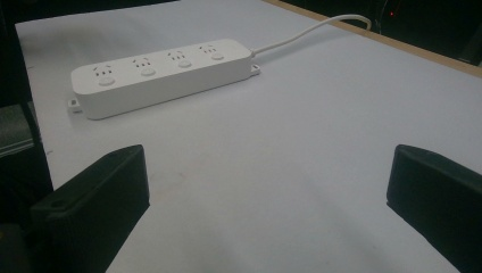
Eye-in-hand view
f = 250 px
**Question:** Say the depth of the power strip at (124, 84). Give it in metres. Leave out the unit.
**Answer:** 0.247

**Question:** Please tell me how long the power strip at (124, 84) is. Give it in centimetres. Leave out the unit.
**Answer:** 19.1

